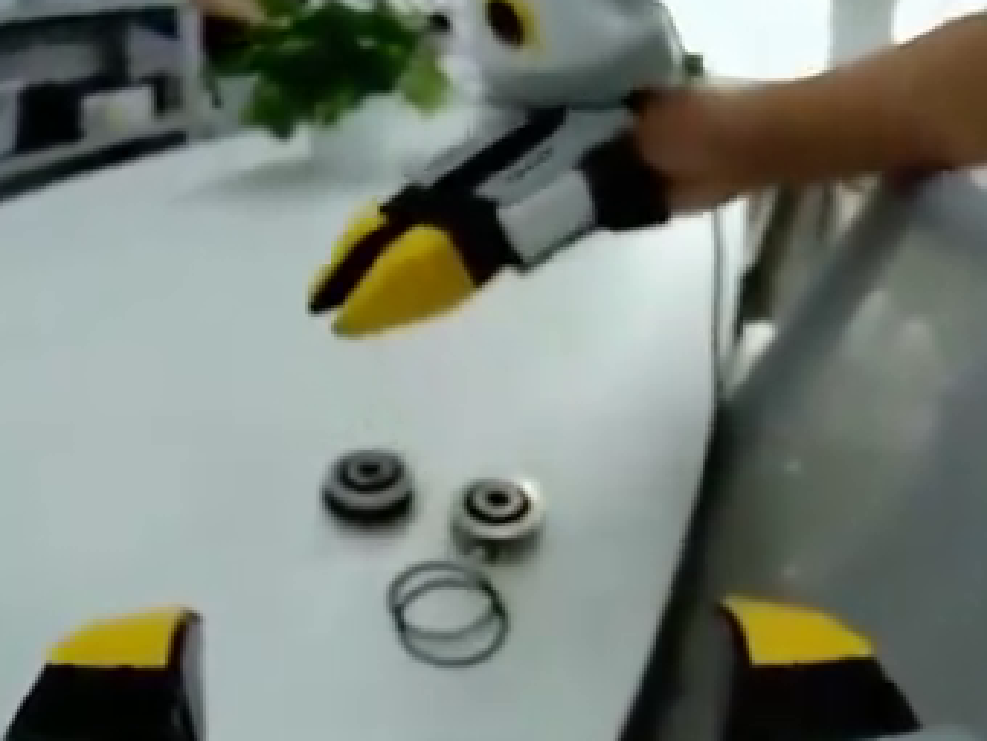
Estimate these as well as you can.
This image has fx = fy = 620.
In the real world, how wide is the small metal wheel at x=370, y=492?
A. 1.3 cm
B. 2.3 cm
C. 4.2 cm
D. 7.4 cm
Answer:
C.
